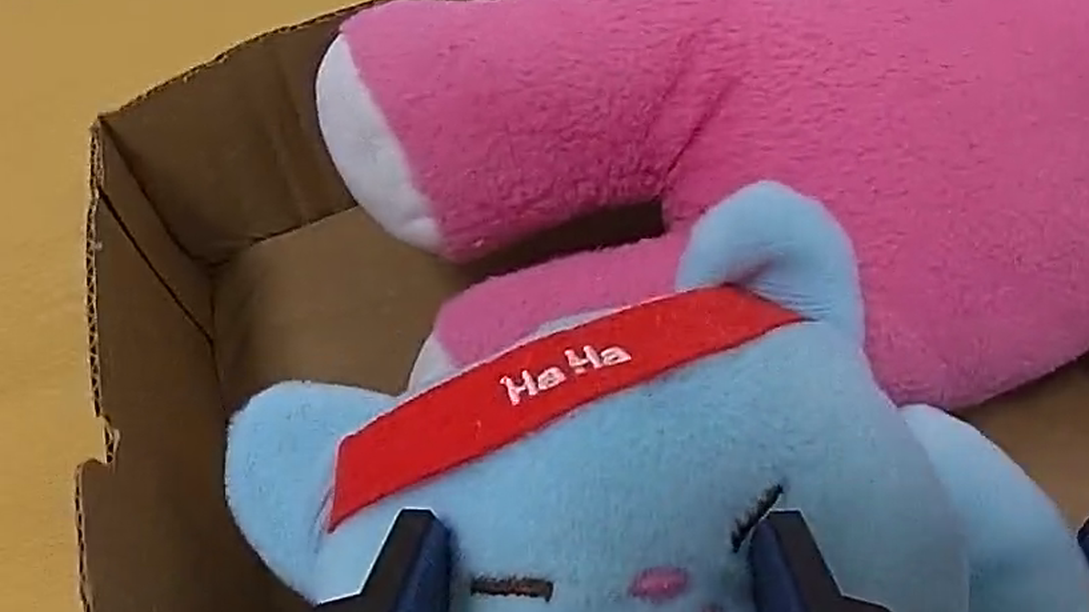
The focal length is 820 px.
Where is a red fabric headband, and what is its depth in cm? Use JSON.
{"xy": [563, 398], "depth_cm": 12.5}
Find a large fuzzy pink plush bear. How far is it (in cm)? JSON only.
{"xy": [923, 144], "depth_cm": 18.9}
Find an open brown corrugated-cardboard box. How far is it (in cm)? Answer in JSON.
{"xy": [149, 331], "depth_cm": 20.3}
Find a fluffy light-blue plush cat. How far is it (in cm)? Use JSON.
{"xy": [589, 598], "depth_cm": 11.3}
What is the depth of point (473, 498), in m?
0.120
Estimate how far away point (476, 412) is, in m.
0.127
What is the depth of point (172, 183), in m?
0.239
